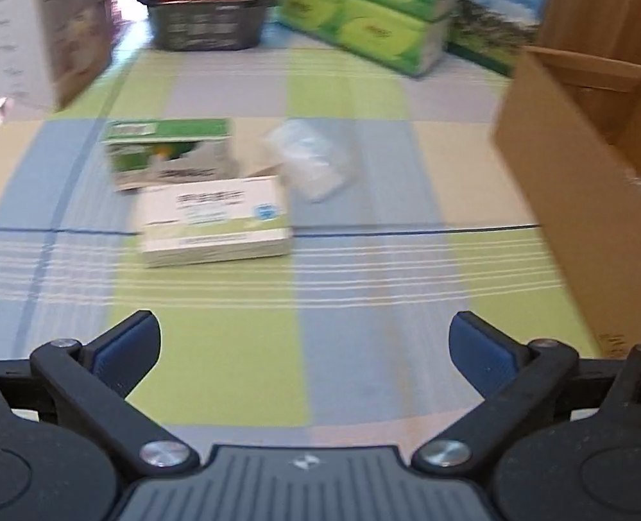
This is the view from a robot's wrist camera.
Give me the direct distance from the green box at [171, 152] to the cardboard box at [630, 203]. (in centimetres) 38.9
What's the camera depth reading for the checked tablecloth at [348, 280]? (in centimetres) 39.6
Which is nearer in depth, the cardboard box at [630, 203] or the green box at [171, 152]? cardboard box
